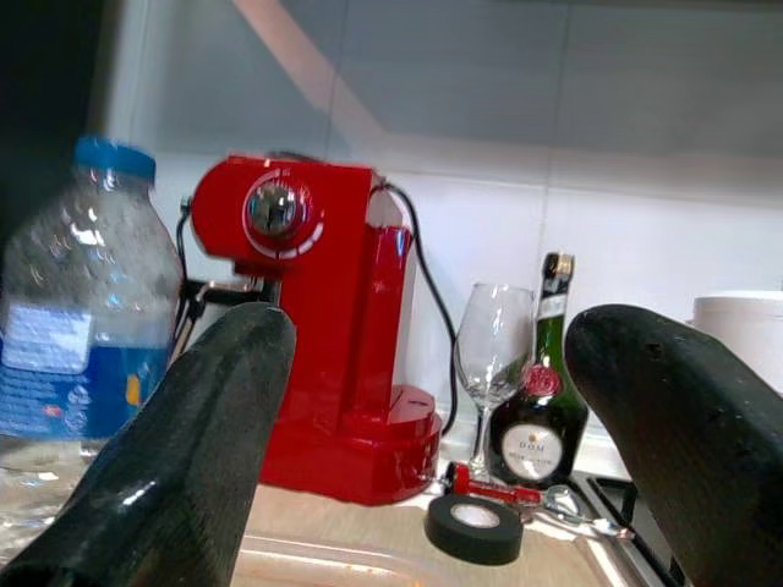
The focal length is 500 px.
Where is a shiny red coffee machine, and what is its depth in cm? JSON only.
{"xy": [311, 226], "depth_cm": 42.0}
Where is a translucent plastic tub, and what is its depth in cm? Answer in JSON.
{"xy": [270, 561], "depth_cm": 20.9}
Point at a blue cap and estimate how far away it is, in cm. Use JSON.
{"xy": [96, 152], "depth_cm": 19.7}
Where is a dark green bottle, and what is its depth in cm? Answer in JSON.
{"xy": [536, 428], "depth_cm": 46.8}
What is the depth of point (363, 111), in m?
0.641
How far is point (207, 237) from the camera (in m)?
0.442
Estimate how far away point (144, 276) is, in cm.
19.0
